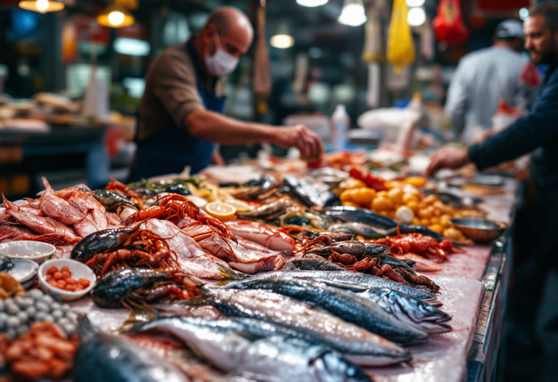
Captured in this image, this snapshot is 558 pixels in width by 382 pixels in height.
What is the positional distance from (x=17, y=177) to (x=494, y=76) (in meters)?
7.40

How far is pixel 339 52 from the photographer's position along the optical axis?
13.4 metres

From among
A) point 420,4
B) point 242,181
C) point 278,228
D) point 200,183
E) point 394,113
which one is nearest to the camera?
point 278,228

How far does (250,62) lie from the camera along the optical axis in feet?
38.5

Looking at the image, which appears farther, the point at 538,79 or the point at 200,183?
the point at 538,79

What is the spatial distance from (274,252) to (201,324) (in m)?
0.89

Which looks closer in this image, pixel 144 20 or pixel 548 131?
pixel 548 131

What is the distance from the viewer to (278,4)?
1258 cm

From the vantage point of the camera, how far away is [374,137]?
627 centimetres

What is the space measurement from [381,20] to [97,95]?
532 cm

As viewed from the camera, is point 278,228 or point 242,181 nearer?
point 278,228

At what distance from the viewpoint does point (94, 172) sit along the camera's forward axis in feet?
21.9

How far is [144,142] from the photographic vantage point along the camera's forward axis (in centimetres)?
389

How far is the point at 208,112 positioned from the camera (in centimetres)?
333

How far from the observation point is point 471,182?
463 cm

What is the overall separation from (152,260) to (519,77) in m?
7.30

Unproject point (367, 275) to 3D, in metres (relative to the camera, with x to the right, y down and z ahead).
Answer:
(0.34, 0.33, 1.65)

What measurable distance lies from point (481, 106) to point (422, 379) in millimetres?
7130

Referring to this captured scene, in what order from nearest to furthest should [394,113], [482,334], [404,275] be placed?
[482,334], [404,275], [394,113]

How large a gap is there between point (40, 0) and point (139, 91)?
7262 millimetres

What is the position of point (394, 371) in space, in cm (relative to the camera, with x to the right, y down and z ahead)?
(33, 51, 121)

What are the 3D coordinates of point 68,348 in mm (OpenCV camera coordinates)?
(-539, 404, 1088)

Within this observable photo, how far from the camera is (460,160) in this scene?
384 cm
